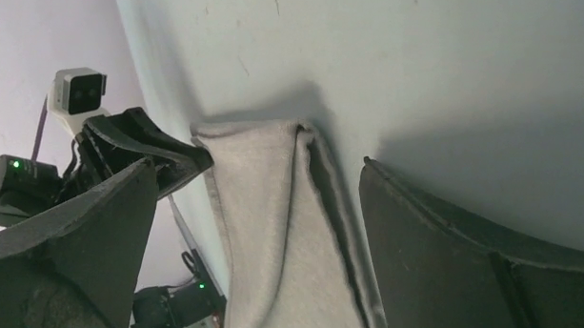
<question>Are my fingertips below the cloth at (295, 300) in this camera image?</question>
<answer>No.</answer>
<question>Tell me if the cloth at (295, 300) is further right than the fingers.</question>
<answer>yes</answer>
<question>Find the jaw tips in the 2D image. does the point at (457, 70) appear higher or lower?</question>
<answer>In the 2D image, the point at (457, 70) appears higher than the jaw tips.</answer>
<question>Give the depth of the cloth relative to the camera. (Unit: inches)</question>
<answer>The camera sees the cloth at a depth of 11.3 inches.</answer>
